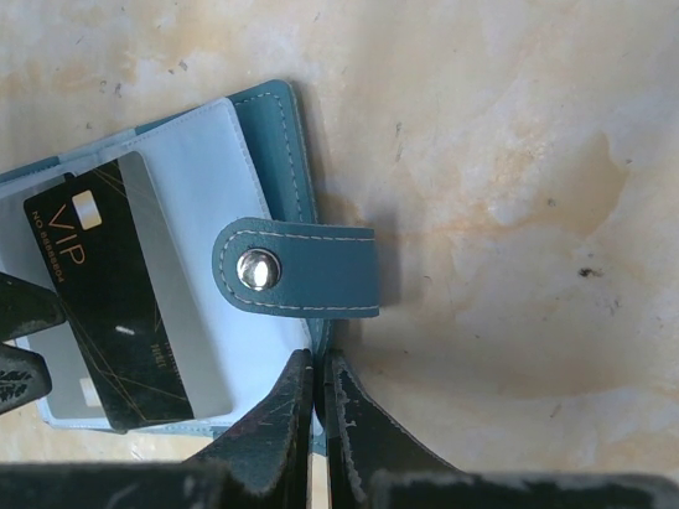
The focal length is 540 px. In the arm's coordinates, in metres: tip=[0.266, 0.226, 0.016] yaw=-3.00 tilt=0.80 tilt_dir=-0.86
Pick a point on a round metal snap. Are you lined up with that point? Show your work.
Round metal snap: pixel (258, 266)
Where the gripper would land if lowered vertically: (330, 354)
Error right in the picture ≈ 0.000 m
Error up in the picture ≈ 0.031 m
Picture right, in the arm's axes = (cos(yaw), sin(yaw)) = (cos(-3.00), sin(-3.00)) = (-0.990, -0.141)
Picture up, in the arm's axes = (-sin(yaw), cos(yaw)) = (0.141, -0.990)
Move = error right * picture right + error up * picture up = 0.000 * (-0.990, -0.141) + 0.031 * (0.141, -0.990) = (0.004, -0.031) m
New position = tip + move = (0.266, 0.226) + (0.004, -0.031) = (0.270, 0.195) m
Distance to move = sqrt(0.004^2 + (-0.031)^2) = 0.031 m
Lined up (within 0.02 m)? 0.031 >= 0.02, so no
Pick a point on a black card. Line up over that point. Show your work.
Black card: pixel (79, 214)
Where the gripper would land if lowered vertically: (330, 354)
Error right in the picture ≈ -0.082 m
Error up in the picture ≈ 0.037 m
Picture right, in the arm's axes = (cos(yaw), sin(yaw)) = (cos(-3.00), sin(-3.00)) = (-0.990, -0.141)
Picture up, in the arm's axes = (-sin(yaw), cos(yaw)) = (0.141, -0.990)
Move = error right * picture right + error up * picture up = -0.082 * (-0.990, -0.141) + 0.037 * (0.141, -0.990) = (0.086, -0.025) m
New position = tip + move = (0.266, 0.226) + (0.086, -0.025) = (0.352, 0.201) m
Distance to move = sqrt(0.086^2 + (-0.025)^2) = 0.090 m
Lined up to begin with (within 0.02 m)? 0.090 >= 0.02, so no
